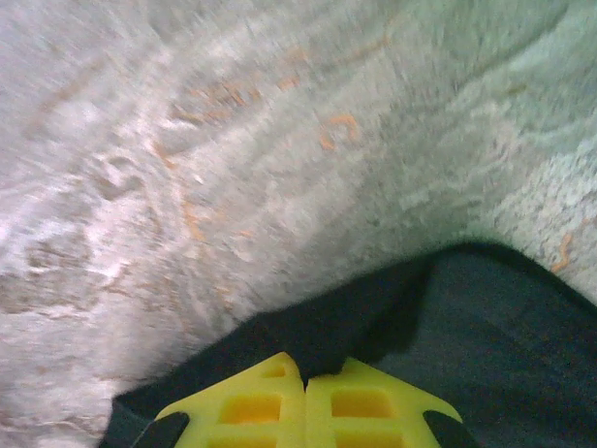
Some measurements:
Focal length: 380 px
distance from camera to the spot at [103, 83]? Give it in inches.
The estimated depth of the spot at [103, 83] from the camera is 6.3in.
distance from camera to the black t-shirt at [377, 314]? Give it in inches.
The estimated depth of the black t-shirt at [377, 314] from the camera is 5.7in.
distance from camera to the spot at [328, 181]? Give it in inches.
The estimated depth of the spot at [328, 181] from the camera is 5.5in.
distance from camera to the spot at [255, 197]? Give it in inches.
The estimated depth of the spot at [255, 197] from the camera is 6.0in.
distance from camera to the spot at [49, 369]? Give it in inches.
The estimated depth of the spot at [49, 369] from the camera is 9.1in.
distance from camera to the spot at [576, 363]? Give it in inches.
The estimated depth of the spot at [576, 363] from the camera is 5.1in.
